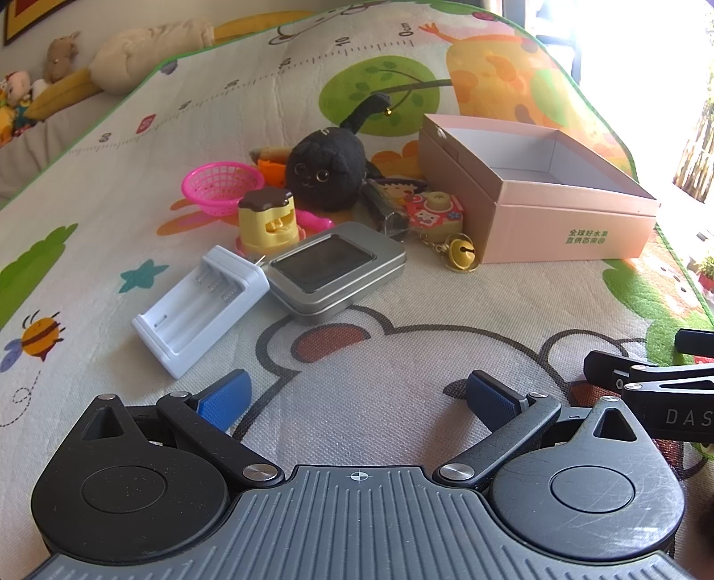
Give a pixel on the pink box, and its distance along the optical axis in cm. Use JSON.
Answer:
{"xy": [567, 223], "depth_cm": 22.0}

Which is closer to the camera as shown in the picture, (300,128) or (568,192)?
(568,192)

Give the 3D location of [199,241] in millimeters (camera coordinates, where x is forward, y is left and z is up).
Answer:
(266, 138, 46)

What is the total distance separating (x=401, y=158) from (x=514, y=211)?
9.32 inches

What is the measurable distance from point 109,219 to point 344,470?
0.42 metres

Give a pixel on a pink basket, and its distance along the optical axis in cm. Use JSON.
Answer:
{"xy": [222, 186], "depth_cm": 31.0}

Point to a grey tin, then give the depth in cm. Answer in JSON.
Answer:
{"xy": [337, 272], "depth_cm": 20.2}

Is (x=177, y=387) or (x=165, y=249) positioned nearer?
(x=177, y=387)

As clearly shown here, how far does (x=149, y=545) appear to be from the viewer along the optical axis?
0.112ft

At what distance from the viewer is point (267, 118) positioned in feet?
1.37

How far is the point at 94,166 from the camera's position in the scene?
426mm

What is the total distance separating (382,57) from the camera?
403mm

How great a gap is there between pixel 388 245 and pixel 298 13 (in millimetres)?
986

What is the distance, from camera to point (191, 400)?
9.5cm

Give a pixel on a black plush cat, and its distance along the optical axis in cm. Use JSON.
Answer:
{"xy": [328, 171], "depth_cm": 27.0}

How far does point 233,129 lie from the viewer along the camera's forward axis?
42.5cm

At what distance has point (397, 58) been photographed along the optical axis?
1.312ft

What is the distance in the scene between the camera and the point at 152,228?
0.965 ft

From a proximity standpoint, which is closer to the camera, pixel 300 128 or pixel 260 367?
pixel 260 367

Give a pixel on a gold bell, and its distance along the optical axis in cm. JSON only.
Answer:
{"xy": [462, 255], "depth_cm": 22.2}

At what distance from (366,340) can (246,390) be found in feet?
0.23

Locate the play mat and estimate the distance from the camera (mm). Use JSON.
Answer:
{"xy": [402, 357], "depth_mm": 172}

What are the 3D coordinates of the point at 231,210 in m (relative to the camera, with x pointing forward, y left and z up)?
(0.288, 0.118, 0.078)
